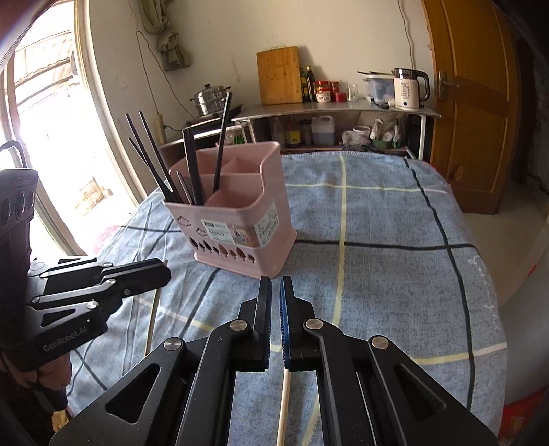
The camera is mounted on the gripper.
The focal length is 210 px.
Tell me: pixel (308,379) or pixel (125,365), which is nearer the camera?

Pixel (308,379)

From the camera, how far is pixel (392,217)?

~11 in

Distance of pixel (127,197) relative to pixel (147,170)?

~11 in

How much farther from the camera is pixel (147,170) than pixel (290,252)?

~39 in

